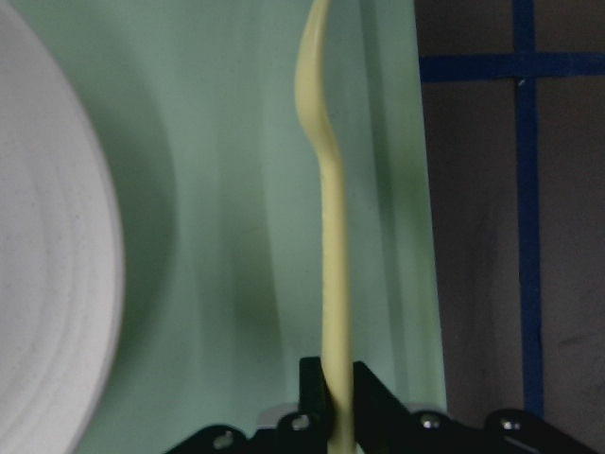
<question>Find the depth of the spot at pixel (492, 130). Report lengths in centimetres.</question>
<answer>17.5 centimetres.</answer>
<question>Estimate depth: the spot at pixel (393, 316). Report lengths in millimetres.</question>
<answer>Maybe 169 millimetres.</answer>
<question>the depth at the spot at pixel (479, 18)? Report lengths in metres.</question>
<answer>It's roughly 0.171 metres from the lens.</answer>
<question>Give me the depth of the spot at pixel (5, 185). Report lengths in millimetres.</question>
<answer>It's roughly 133 millimetres from the lens.</answer>
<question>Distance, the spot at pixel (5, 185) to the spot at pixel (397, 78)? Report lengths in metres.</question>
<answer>Approximately 0.136 metres.</answer>
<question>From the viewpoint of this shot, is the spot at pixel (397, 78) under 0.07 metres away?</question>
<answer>No</answer>
